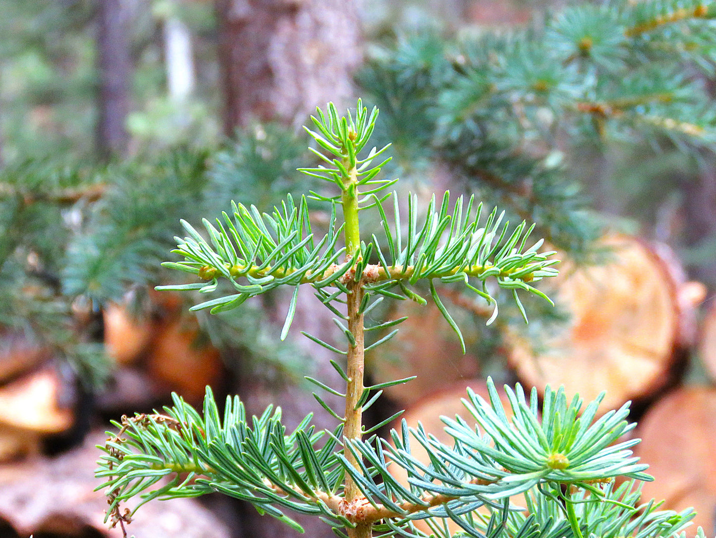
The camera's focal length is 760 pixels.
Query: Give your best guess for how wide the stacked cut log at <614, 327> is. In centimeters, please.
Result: 26.0 centimeters
